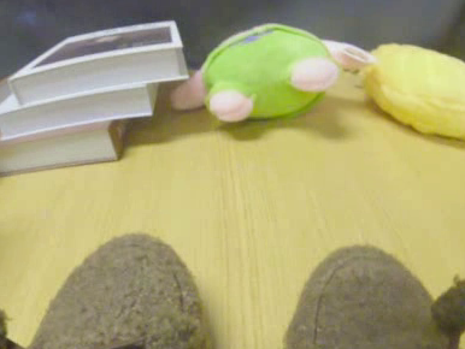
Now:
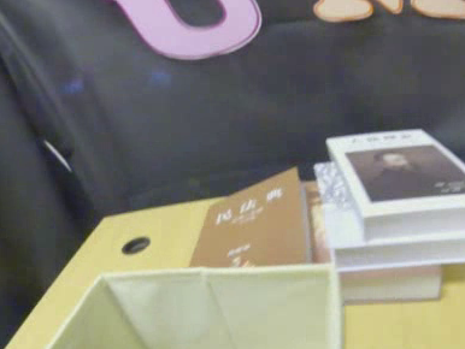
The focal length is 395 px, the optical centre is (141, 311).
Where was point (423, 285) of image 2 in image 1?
[93, 146]
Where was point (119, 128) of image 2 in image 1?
out of view
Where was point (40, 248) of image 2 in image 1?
out of view
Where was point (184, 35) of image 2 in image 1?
out of view
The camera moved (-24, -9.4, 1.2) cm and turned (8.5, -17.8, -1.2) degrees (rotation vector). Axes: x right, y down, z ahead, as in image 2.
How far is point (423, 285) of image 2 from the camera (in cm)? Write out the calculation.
Match in image 1: (93, 146)
Lens distortion: too large to triangulate
Estimated depth ≈ 35.4 cm
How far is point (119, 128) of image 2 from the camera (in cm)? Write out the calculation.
Match in image 1: out of view, so can't triangulate
Estimated depth ≈ 82.2 cm
